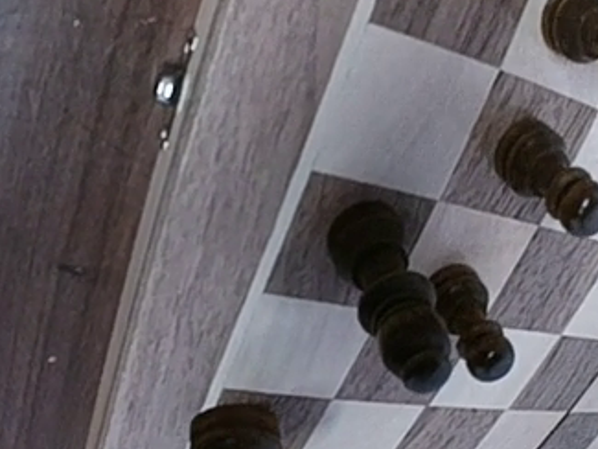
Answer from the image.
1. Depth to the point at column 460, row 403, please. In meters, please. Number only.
0.172
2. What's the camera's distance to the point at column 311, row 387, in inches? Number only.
6.1
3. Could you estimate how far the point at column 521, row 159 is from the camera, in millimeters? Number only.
120
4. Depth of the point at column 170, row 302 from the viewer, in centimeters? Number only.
13.1
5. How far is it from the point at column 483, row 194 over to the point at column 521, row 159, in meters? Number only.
0.015
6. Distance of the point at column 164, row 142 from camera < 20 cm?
Yes.
